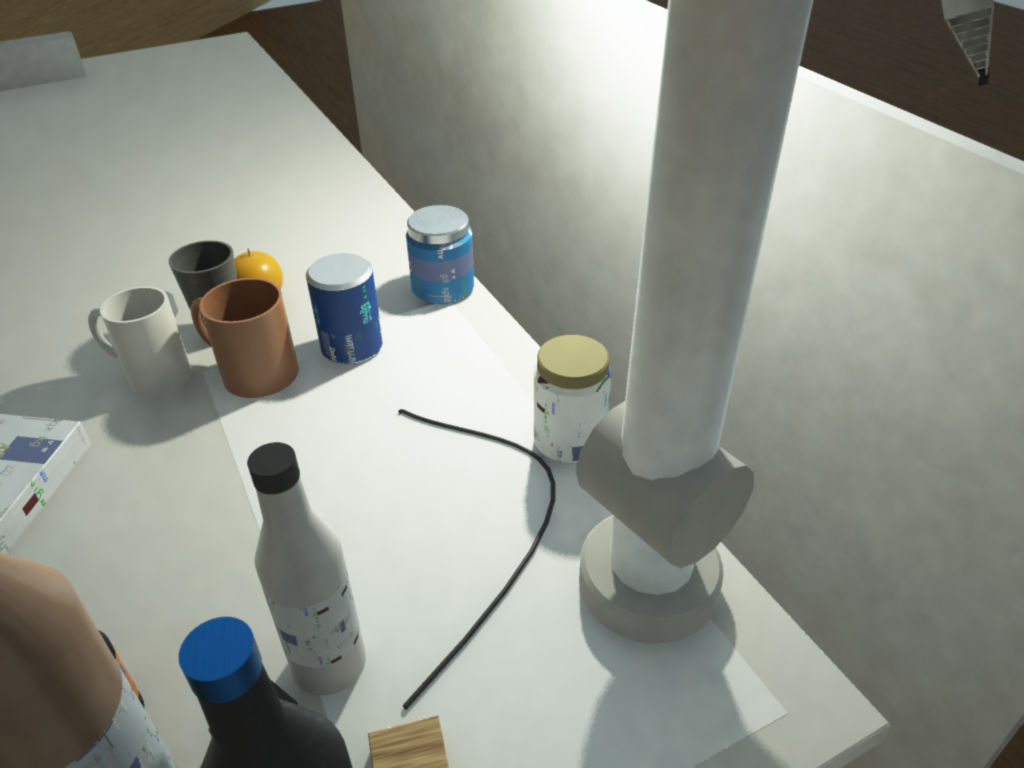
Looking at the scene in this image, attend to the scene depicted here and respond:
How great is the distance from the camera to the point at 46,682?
0.418m

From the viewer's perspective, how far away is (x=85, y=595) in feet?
2.378

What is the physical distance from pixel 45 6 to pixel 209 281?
326.3cm

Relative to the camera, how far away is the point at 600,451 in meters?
0.625

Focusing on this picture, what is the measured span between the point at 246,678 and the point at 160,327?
63.6 cm

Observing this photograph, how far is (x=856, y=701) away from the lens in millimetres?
638

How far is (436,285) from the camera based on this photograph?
1.036m

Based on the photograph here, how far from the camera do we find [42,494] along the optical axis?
80.2 cm

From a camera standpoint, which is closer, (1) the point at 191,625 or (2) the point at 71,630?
(2) the point at 71,630

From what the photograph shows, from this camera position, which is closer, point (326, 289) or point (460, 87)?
point (326, 289)

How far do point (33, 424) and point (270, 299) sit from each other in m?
0.270

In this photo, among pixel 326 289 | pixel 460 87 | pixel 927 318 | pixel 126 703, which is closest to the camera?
pixel 126 703

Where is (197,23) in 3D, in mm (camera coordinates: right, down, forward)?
(-1619, -1856, 4273)

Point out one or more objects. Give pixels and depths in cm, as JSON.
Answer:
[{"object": "can", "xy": [345, 307], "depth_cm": 91.3}]

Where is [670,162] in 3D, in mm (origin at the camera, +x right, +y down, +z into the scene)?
(86, -121, 452)

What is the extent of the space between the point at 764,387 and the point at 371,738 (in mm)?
637

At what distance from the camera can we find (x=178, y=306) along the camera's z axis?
3.497 ft

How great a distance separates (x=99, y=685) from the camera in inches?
18.01
